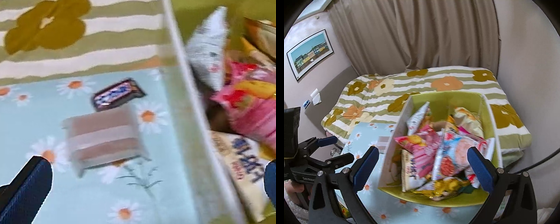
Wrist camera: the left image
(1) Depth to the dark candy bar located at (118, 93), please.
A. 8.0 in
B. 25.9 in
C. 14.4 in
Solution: C
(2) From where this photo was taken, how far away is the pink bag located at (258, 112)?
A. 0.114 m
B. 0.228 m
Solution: B
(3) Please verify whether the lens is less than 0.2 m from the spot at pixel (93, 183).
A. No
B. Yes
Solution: A
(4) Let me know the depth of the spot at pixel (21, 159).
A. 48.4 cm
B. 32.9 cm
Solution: B
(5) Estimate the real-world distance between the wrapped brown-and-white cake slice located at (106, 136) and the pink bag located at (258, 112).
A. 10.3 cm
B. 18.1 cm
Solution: B
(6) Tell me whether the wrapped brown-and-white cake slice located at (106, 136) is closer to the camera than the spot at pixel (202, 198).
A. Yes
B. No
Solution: B
